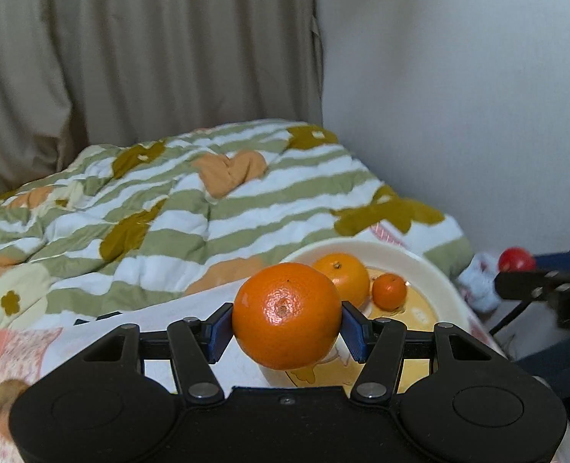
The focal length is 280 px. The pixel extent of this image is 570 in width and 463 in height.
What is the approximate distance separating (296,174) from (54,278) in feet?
2.313

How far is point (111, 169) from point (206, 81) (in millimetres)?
568

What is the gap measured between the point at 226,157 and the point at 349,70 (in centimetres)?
58.7

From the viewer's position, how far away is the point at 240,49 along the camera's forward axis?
3.483ft

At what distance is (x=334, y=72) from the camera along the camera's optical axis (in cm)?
104.7

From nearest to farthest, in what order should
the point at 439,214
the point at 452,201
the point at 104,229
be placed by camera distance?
the point at 439,214, the point at 104,229, the point at 452,201

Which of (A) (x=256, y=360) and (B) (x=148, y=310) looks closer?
(A) (x=256, y=360)

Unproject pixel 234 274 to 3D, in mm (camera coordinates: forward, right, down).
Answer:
(501, -91, 77)

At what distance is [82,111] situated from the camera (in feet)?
2.992

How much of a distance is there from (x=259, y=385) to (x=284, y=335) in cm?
13.1

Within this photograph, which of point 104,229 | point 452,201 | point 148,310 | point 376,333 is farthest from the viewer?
point 452,201

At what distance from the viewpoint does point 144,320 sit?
0.283 m

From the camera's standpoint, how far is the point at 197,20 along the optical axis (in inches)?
35.28

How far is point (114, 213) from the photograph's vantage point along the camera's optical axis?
2.296 feet

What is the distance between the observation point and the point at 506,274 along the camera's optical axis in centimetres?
13.6

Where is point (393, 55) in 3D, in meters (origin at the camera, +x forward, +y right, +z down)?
(0.727, 0.339, -0.559)

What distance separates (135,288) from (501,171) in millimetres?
846

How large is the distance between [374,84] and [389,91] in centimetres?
8.1

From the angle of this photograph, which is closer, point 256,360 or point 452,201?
point 256,360

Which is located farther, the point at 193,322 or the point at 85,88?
the point at 85,88

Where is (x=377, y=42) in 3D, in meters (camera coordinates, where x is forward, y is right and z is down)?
(0.763, 0.305, -0.635)

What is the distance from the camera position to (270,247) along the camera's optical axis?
551mm

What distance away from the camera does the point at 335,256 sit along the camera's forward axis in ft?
0.848
